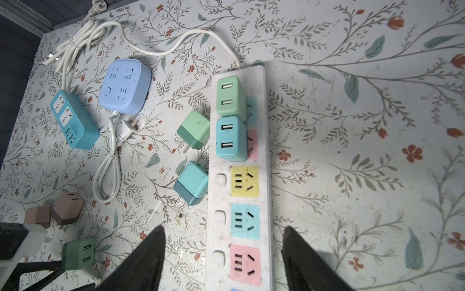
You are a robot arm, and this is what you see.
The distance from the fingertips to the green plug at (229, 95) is 4.9 in.
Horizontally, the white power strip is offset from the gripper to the right.
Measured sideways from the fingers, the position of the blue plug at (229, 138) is 0.3 in to the right.
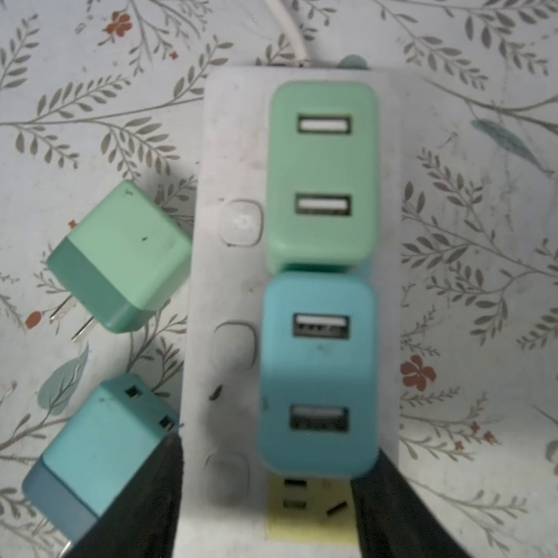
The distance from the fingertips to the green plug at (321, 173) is 3.0 in.
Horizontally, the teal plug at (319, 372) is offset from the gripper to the right.
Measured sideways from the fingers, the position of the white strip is 0.6 in to the left.
